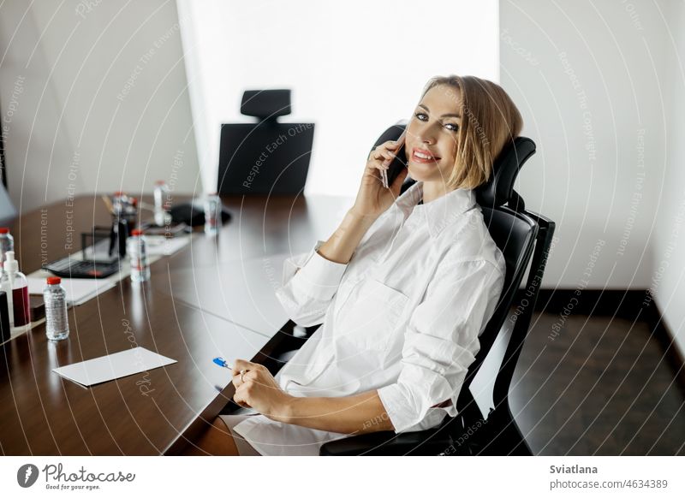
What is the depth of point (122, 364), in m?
1.471
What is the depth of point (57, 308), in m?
1.590
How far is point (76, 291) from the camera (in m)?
1.977
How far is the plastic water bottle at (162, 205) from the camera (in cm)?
285.4
